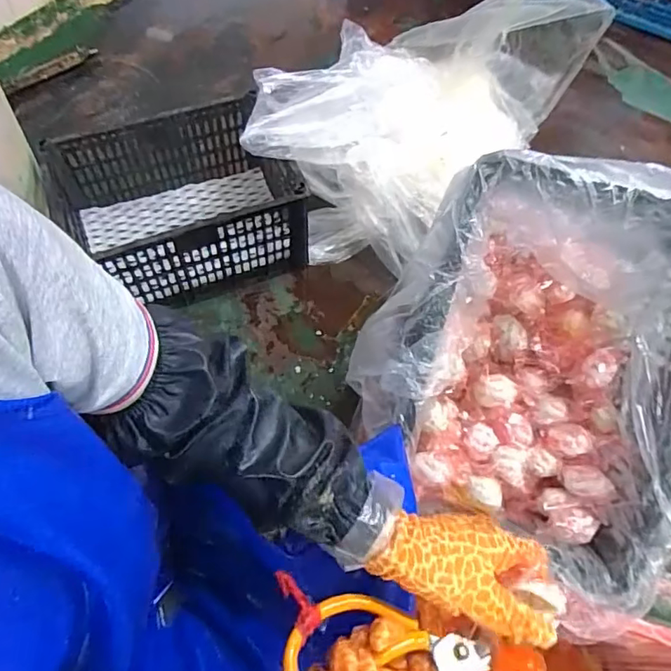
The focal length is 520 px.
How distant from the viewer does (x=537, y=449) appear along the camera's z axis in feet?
2.371

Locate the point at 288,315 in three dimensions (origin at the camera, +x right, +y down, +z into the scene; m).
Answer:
(-0.098, -0.043, 1.086)

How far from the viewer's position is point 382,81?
106.1 cm

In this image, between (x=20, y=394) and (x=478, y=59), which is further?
(x=478, y=59)

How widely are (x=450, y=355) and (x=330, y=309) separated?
495 mm

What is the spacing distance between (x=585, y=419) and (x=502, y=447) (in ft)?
0.394

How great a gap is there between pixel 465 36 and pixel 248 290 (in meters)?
0.757

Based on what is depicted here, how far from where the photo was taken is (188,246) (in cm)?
92.7

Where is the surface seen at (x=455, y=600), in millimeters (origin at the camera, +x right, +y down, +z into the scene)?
(83, 185, 376)

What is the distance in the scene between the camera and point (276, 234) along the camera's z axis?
102.0 cm

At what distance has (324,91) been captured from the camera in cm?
100.9

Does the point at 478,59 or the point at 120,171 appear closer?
the point at 120,171

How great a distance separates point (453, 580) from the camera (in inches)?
14.85

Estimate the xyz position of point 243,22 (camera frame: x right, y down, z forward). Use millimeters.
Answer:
(-275, -933, 1512)

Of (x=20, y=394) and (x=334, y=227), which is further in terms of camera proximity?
(x=334, y=227)

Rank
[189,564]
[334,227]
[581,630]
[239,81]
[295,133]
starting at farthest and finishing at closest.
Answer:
[239,81], [334,227], [295,133], [581,630], [189,564]

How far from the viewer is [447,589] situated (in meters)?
0.377

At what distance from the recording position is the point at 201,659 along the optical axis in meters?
0.473

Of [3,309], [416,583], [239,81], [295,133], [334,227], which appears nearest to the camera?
[3,309]

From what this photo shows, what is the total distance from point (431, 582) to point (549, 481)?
0.419 m

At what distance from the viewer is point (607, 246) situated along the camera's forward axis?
61.3 centimetres

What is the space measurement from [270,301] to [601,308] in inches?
24.55

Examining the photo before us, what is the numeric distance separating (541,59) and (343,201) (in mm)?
568
